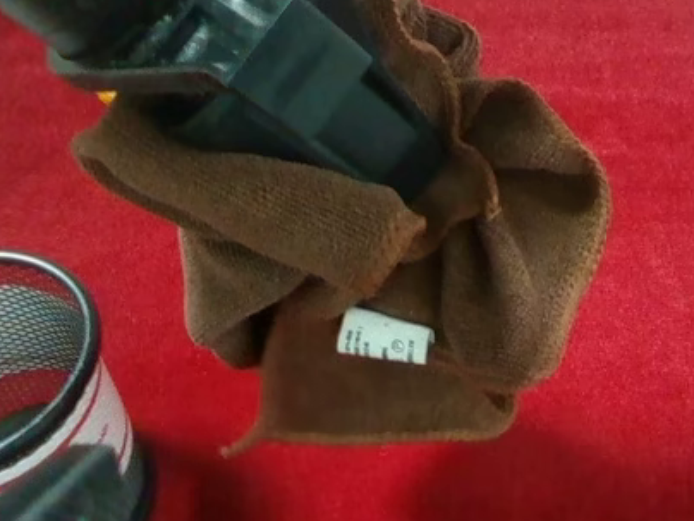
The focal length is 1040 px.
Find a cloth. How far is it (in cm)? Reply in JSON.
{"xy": [287, 243], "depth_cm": 23.3}
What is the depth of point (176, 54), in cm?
21.0
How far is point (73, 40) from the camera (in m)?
0.21
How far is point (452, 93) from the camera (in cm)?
25.9
